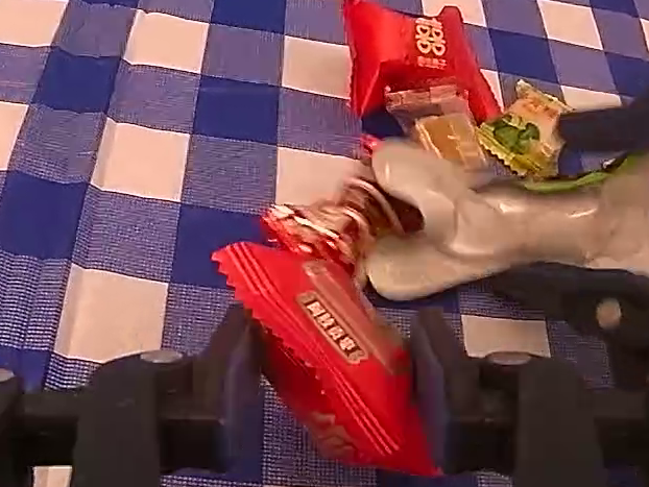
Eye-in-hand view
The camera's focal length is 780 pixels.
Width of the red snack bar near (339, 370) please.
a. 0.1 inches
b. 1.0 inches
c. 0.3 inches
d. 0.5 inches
b. 1.0 inches
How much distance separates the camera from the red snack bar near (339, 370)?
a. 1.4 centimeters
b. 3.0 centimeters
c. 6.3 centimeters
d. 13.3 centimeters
d. 13.3 centimeters
